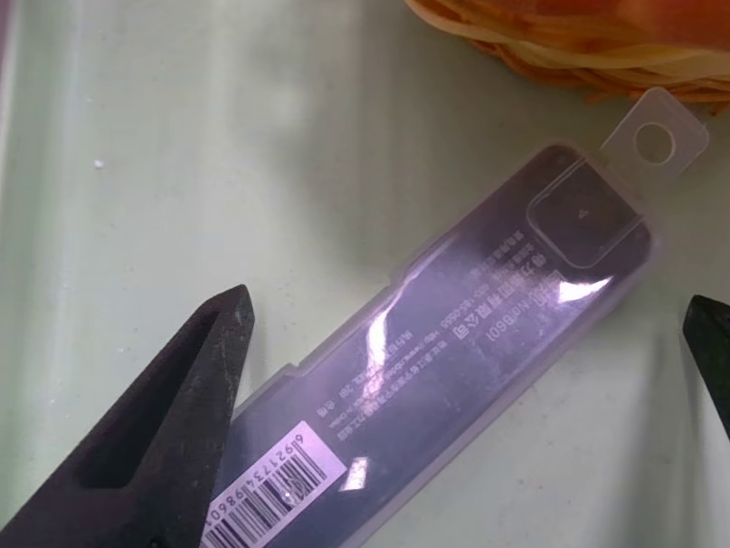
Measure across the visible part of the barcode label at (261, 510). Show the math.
Actual size ≈ 1.3 cm
Endpoints: (235, 481), (280, 531)
Size in pixels = √((280 − 235)² + (531 − 481)²) = 67 px
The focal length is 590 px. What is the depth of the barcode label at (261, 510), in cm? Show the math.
Distance = focal length × actual size ÷ size in pixels = 590 × 1.3 ÷ 67 = 11.4 cm
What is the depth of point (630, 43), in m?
0.087
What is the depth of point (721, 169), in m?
0.140
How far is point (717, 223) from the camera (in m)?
0.138
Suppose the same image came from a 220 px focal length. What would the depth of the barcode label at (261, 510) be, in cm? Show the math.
Distance = focal length × actual size ÷ size in pixels = 220 × 1.3 ÷ 67 = 4.3 cm
